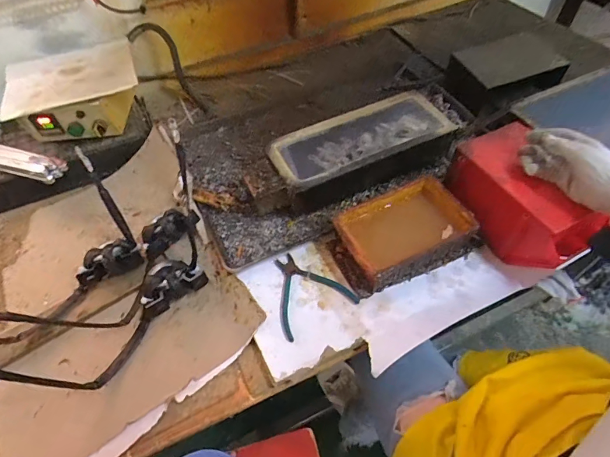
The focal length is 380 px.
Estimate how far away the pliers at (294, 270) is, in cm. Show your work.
Opposite edges: (284, 337), (356, 295)
True span across the line of sight ≈ 13.6 cm
Apparent span = √((356 - 284)² + (337 - 295)²) = 83 px
Depth = focal length · true span / apparent span = 380 · 13.6 / 83 = 62.3 cm
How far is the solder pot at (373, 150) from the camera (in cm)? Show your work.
Opposite edges: (283, 179), (445, 115)
True span across the line of sight ≈ 34.2 cm
Apparent span = √((445 - 283)² + (179 - 115)²) = 174 px
Depth = focal length · true span / apparent span = 380 · 34.2 / 174 = 74.7 cm
